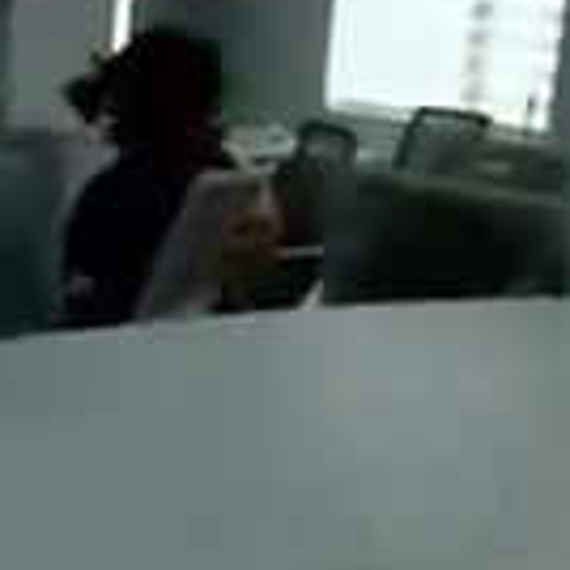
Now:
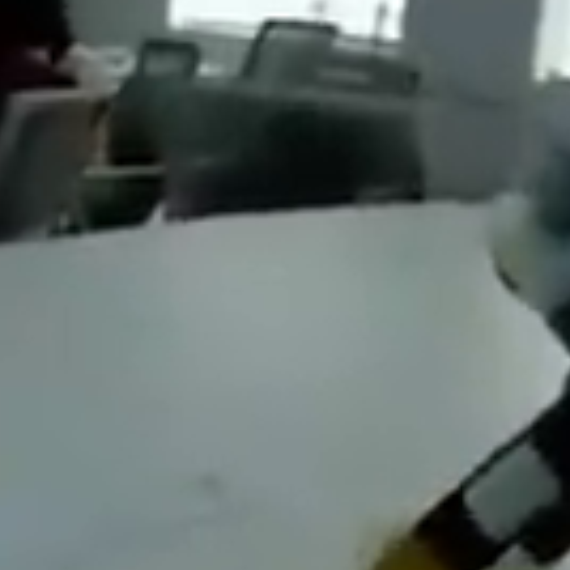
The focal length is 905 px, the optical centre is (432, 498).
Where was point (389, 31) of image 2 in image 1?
[538, 122]
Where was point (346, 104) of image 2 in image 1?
[498, 194]
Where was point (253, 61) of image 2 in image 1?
[407, 148]
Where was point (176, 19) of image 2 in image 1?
[333, 101]
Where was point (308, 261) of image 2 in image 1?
[455, 348]
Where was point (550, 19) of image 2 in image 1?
out of view
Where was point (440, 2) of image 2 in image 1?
out of view
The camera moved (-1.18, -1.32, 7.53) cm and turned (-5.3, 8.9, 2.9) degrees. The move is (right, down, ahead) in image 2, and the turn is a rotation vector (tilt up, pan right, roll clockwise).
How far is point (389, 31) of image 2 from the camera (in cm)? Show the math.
In image 1: (538, 122)
Lens distortion: too large to triangulate
Estimated depth ≈ 336.3 cm
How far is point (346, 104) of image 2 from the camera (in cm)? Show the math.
In image 1: (498, 194)
Lens distortion: too large to triangulate
Estimated depth ≈ 149.8 cm
